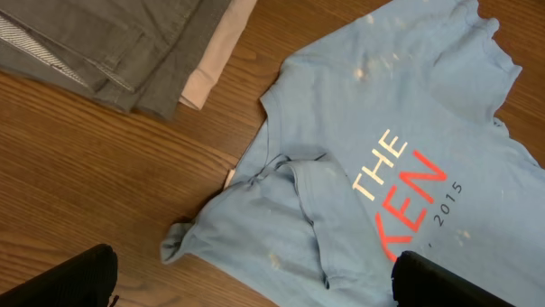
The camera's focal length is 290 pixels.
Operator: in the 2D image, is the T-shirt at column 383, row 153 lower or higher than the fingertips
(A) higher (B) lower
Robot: A
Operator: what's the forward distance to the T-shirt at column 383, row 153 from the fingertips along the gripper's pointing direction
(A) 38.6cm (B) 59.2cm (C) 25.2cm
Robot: C
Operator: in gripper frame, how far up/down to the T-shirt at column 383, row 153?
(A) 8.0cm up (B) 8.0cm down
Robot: B
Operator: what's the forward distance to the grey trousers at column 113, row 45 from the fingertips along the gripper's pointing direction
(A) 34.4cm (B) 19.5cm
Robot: B
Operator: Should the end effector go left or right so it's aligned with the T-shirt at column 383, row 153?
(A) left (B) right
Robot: B
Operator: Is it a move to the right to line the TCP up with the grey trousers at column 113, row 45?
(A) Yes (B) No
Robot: B
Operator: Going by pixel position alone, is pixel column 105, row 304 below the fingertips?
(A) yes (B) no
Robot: A
